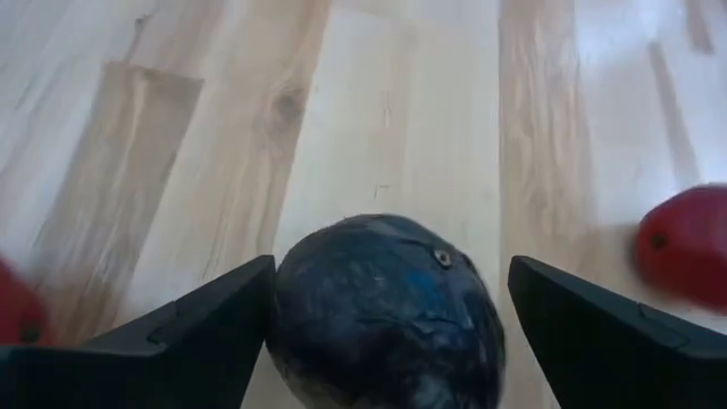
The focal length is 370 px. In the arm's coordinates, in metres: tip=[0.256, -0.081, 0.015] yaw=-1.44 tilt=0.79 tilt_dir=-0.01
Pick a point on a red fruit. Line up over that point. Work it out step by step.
Red fruit: at (683, 228)
Spot straight below the gripper: (400, 272)
Error right in the image ≈ 0.104 m
Error up in the image ≈ 0.020 m
Image right, in the arm's axes = (cos(yaw), sin(yaw)) = (cos(-1.44), sin(-1.44)) = (0.130, -0.991)
Image up, in the arm's axes = (-sin(yaw), cos(yaw)) = (0.991, 0.130)
Move = error right × image right + error up × image up = 0.104 × (0.130, -0.991) + 0.020 × (0.991, 0.130) = (0.033, -0.100) m
Target = tip + move = (0.256, -0.081) + (0.033, -0.100) = (0.289, -0.181) m
Distance to move = √(0.033² + (-0.100)²) = 0.105 m
Lined up to begin with (within 0.02 m)? 0.105 ≥ 0.02, so no
